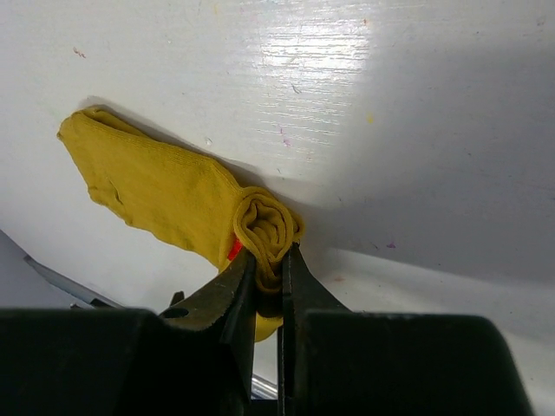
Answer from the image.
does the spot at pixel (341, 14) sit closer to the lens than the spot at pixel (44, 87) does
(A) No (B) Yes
(B)

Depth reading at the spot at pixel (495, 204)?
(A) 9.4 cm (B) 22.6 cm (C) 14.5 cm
(A)

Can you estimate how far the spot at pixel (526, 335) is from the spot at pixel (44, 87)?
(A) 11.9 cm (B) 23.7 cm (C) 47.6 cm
(B)

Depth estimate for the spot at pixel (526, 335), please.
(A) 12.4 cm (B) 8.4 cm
(A)

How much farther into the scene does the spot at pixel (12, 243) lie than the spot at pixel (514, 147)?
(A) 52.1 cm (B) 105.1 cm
(A)

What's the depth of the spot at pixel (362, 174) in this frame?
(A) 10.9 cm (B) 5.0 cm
(A)

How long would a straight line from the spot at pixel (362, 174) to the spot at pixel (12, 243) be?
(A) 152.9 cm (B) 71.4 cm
(B)

